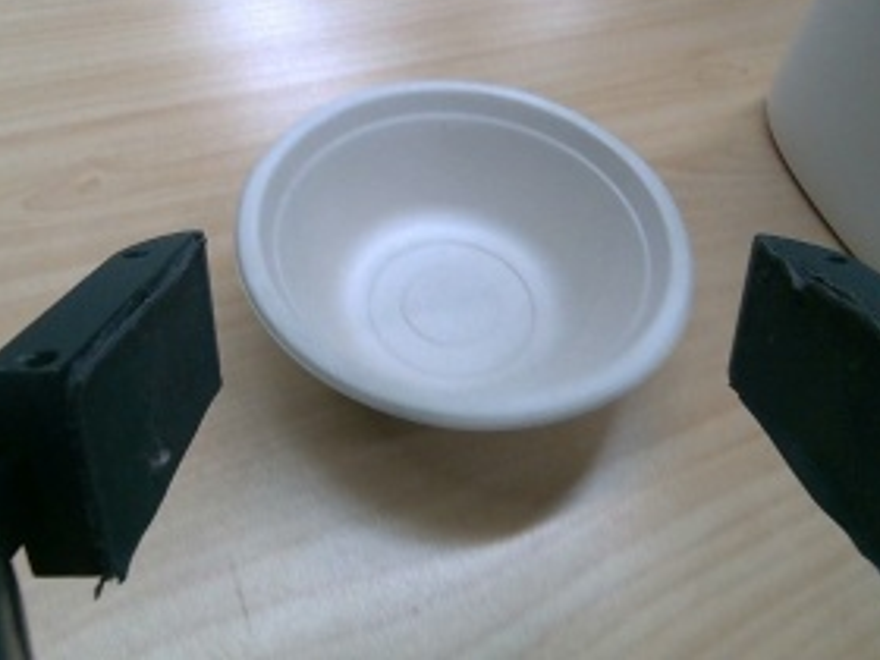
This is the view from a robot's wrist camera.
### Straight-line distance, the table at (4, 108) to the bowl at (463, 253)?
approximately 7.9 inches

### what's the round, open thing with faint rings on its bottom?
a white bowl

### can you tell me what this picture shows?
an empty white bowl sits on a light wood-grain surface between two dark gripper fingers, with part of a pale curved object at the right edge.

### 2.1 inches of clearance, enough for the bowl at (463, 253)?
no

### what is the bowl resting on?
the bowl is on a light wood-grain surface.

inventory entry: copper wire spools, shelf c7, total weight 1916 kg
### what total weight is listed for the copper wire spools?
1916 kg

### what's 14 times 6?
84

